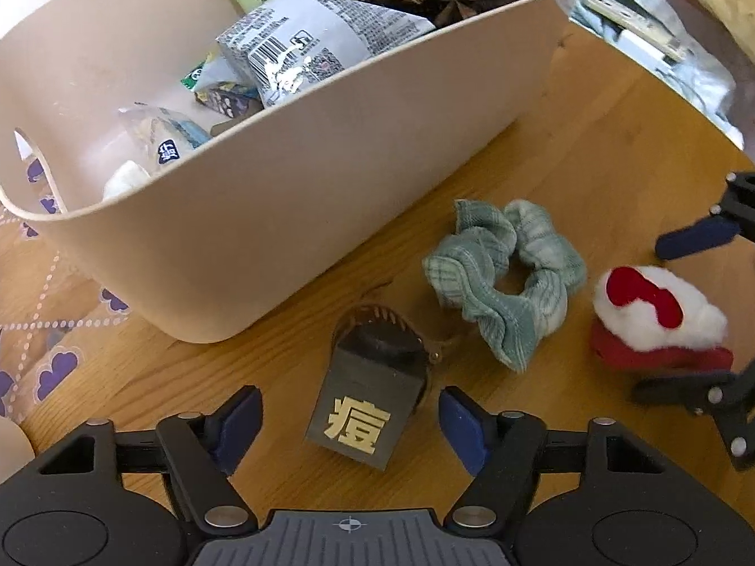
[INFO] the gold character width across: 2 cm
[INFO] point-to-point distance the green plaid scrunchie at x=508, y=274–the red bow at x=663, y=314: 8 cm
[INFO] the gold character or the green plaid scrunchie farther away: The green plaid scrunchie
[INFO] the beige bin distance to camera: 11 cm
